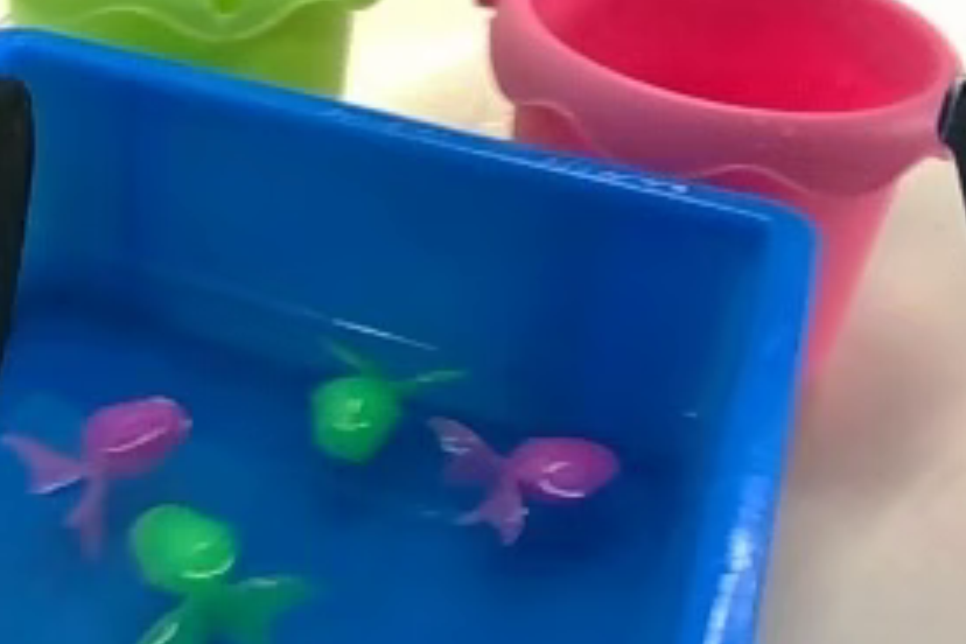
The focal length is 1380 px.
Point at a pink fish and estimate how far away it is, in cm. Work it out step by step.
Location: (131, 435)
Opposite edges: (55, 493), (173, 399)
Size in the image = √((173 - 55)² + (493 - 399)²) = 151 px
True size ≈ 3.2 cm
Depth = focal length · true size / size in the image = 1380 · 3.2 / 151 = 29.2 cm
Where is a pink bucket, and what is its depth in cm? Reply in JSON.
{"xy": [701, 61], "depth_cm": 40.3}
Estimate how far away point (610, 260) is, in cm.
29.7
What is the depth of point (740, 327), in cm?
27.6
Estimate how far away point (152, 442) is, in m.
0.294
